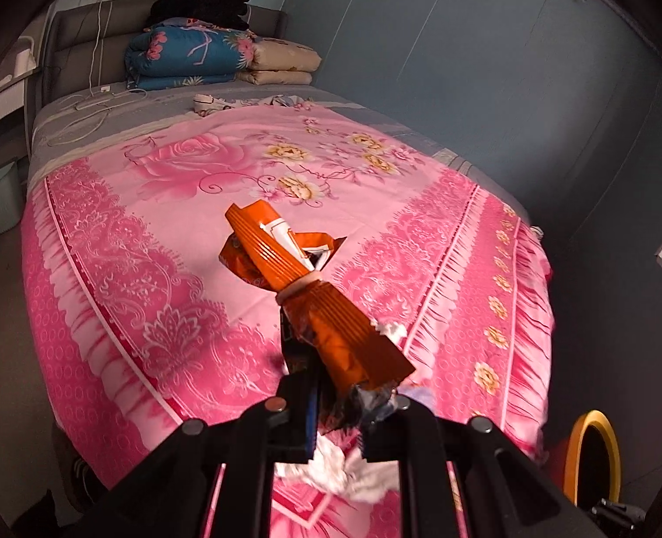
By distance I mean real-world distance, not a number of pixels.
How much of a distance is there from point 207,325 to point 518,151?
174.7 centimetres

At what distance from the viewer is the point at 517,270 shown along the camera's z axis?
58.0 centimetres

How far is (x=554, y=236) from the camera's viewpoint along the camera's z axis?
1261 mm

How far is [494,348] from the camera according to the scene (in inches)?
14.39

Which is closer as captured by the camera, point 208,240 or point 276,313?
point 276,313

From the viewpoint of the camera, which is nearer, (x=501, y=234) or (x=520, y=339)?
(x=520, y=339)

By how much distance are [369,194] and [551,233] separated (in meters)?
1.481

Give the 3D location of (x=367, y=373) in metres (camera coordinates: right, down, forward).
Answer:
(0.011, 0.032, 0.078)

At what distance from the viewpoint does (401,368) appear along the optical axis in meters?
0.078

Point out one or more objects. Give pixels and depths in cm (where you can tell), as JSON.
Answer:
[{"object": "crumpled orange snack wrapper", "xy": [290, 273], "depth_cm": 12.0}, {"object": "yellow-rimmed bin", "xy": [597, 461]}, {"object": "pink floral bedspread", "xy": [181, 260], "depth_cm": 30.5}]

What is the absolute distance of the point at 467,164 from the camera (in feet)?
4.430

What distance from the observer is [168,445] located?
0.165ft

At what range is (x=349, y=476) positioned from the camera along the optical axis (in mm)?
174

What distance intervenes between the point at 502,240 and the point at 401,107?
4.247 feet

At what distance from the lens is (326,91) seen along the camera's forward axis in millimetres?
1679

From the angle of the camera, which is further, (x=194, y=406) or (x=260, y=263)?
(x=194, y=406)

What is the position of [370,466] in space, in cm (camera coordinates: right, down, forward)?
(3.4, 17.1, 18.6)

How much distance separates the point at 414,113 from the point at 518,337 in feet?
5.188
